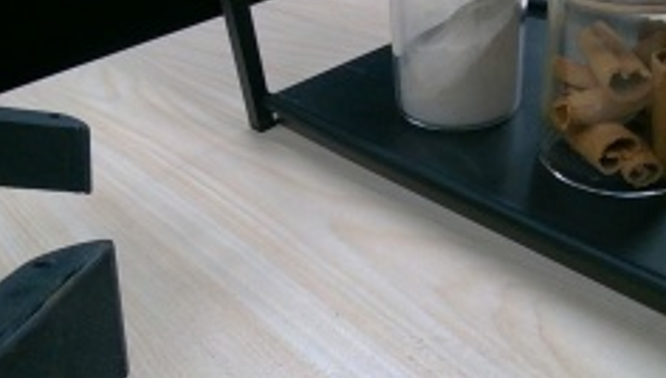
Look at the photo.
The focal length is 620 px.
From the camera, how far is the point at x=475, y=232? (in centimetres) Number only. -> 22.7
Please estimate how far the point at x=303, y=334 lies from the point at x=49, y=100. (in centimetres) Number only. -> 26.7
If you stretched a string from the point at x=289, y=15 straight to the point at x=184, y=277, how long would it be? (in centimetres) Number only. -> 29.8
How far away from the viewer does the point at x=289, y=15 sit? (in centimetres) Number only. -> 47.3
